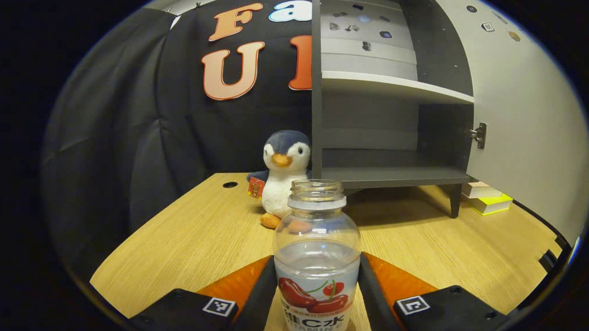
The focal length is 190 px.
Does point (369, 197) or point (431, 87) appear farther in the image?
point (369, 197)

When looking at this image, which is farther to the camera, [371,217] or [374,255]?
[371,217]

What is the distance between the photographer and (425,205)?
1.327 ft

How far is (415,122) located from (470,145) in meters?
0.261

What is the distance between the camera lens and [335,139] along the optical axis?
54.4cm

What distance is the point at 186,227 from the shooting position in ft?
1.247

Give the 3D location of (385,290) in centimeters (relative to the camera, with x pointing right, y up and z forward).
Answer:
(5.0, -8.1, 7.3)

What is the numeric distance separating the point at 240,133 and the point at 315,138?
0.569 m

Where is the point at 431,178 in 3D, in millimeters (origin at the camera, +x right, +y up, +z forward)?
(261, -25, 282)

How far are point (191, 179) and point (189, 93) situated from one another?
50.6 centimetres

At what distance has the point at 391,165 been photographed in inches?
14.65

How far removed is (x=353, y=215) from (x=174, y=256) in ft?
1.382

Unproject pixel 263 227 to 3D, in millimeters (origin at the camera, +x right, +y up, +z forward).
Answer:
(-74, -159, 398)

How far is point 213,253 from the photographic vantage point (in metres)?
0.300

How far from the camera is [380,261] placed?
110 mm

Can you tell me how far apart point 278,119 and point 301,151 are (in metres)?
0.437

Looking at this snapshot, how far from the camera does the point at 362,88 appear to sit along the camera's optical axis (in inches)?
13.52

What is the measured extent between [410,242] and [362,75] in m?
0.365

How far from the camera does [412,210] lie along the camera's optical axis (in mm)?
395

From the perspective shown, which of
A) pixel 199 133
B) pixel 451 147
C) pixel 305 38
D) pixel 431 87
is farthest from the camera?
pixel 199 133

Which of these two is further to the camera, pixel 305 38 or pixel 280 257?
pixel 305 38

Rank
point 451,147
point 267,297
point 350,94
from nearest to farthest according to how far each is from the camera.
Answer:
point 267,297 < point 451,147 < point 350,94

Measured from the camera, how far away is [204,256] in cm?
28.9
